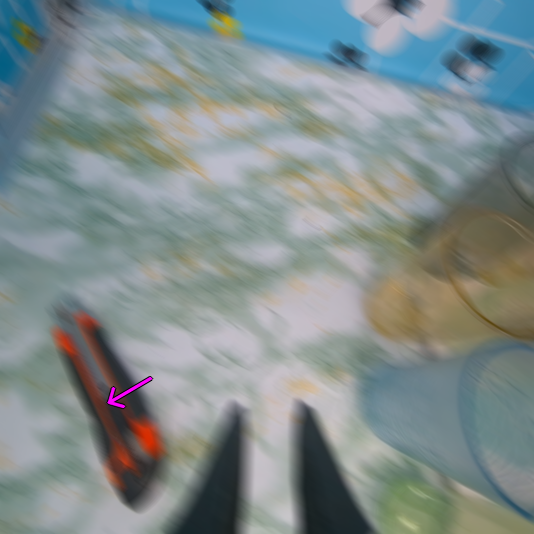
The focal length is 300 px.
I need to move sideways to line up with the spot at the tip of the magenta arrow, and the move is 0.125 metres to the left.
